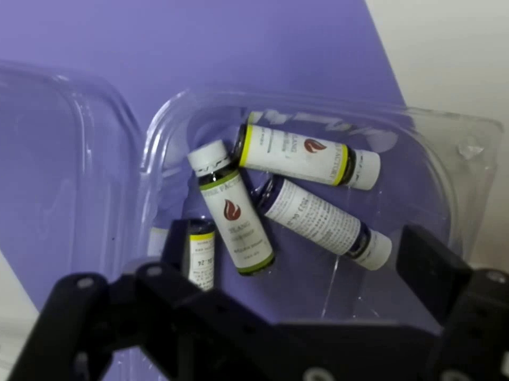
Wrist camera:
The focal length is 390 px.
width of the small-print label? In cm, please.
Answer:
About 2.3 centimeters.
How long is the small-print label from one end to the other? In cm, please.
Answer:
5.1 centimeters end to end.
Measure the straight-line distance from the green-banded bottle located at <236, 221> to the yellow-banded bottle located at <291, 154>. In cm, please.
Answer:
It's about 4.8 centimeters.
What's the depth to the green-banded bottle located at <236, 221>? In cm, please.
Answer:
21.8 centimeters from the camera.
